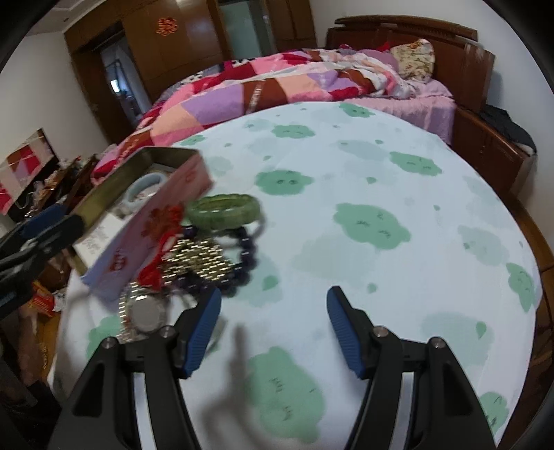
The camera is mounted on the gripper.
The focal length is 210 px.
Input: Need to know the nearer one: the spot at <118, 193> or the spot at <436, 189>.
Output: The spot at <436, 189>
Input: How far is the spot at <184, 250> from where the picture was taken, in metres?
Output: 0.172 meters
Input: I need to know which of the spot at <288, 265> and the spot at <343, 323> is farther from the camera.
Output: The spot at <288, 265>
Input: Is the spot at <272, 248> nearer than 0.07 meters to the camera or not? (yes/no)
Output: No
